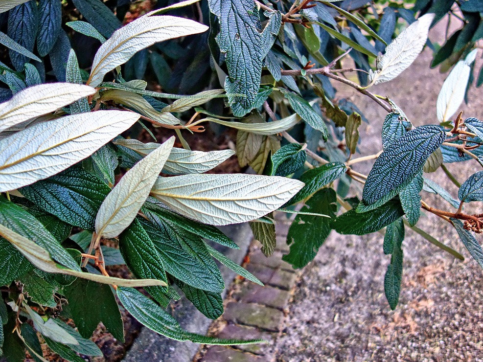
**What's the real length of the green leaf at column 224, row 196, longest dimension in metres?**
Best guess, 0.131 meters.

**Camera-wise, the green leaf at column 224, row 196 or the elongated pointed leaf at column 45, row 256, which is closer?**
Looks like the elongated pointed leaf.

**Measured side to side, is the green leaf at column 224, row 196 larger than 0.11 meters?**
Nope

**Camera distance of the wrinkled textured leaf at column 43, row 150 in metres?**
It's roughly 0.472 meters from the lens.

